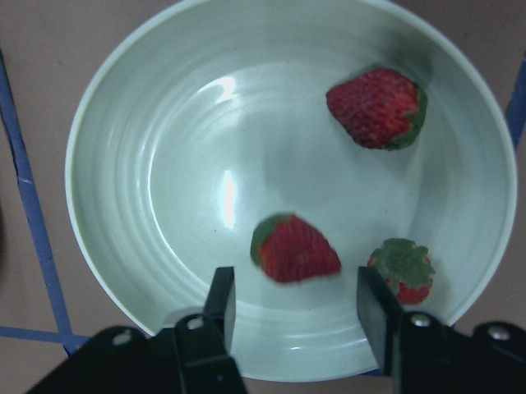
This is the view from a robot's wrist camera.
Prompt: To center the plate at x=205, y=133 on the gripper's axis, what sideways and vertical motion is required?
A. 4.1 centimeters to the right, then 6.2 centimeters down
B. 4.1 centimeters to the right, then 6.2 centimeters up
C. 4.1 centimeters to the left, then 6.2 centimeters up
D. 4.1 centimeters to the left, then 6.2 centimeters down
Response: C

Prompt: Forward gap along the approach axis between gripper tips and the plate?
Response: 2.9 centimeters

